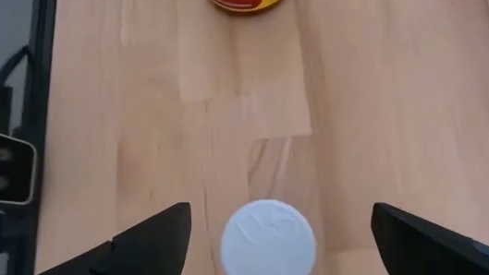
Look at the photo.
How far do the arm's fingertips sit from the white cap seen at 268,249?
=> 1.7 cm
